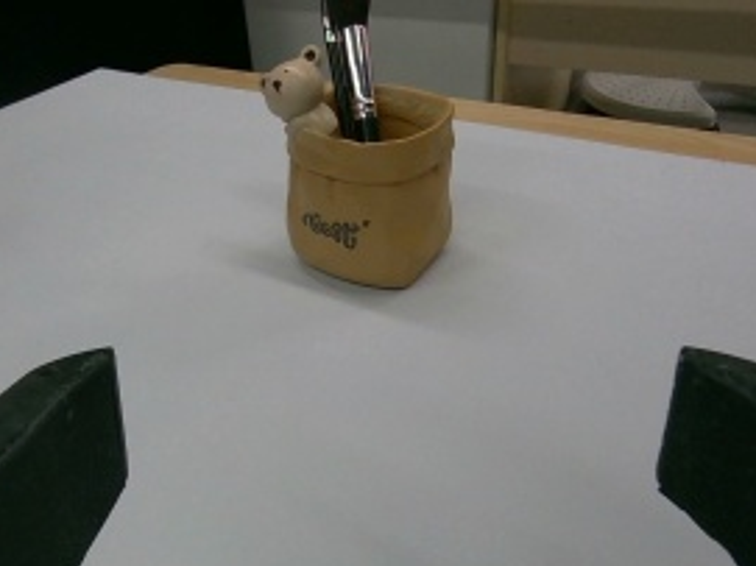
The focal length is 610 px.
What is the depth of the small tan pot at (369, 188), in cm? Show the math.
Actual span ≈ 7.5 cm
Opposite edges: (288, 185), (447, 185)
Apparent span = 447 − 288 = 159 px
Depth = focal length × actual span / apparent span = 610 × 7.5 / 159 = 28.8 cm
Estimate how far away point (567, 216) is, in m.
0.338
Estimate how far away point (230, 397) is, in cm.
25.5
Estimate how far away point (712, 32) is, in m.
1.210
